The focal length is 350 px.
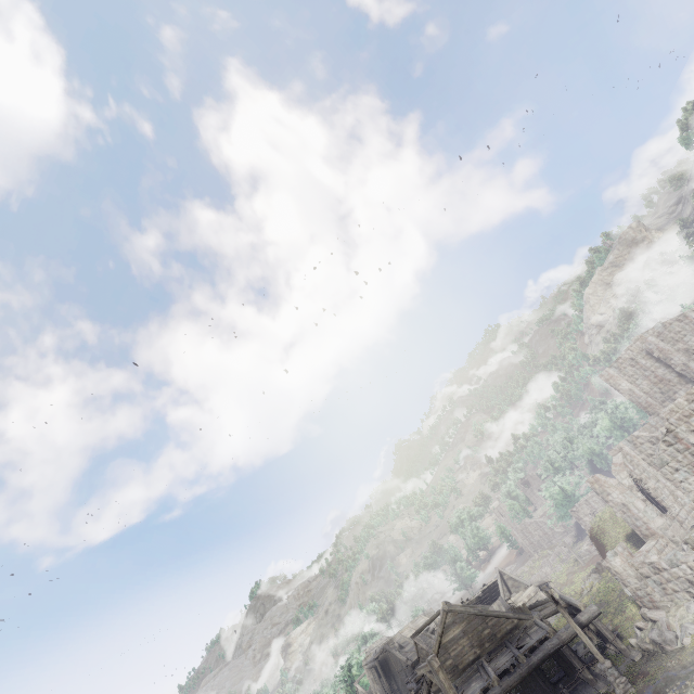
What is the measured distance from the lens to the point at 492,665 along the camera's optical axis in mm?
20219

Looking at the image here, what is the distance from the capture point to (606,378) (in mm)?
36688

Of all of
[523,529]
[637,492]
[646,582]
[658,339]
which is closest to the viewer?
[646,582]

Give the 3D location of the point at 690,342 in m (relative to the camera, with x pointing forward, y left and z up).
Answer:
(31.00, -30.66, 0.44)

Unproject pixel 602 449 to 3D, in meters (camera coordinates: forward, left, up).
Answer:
(68.56, -50.46, -20.25)

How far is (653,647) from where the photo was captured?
59.0 ft

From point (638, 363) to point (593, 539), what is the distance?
17.3 metres

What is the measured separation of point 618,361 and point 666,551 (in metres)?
19.8

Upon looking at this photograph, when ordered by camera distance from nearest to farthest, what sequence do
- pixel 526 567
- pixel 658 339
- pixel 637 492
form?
pixel 637 492 → pixel 658 339 → pixel 526 567

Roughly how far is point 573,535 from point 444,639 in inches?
2350

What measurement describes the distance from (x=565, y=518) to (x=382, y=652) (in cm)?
3638

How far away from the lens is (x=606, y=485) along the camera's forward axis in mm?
24406

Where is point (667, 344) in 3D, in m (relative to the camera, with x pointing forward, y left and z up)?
(32.31, -29.84, 0.25)

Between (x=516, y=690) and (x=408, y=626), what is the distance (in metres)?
32.5

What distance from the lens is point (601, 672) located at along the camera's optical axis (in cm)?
1902

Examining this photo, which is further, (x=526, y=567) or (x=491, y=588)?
(x=526, y=567)

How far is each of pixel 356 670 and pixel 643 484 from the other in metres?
70.4

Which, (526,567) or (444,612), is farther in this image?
(526,567)

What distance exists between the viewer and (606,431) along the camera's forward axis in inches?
2726

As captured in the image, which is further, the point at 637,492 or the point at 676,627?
the point at 637,492

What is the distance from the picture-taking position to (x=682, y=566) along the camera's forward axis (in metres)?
18.0

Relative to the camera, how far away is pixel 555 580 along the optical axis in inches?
1981

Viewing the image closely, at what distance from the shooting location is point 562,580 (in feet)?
157
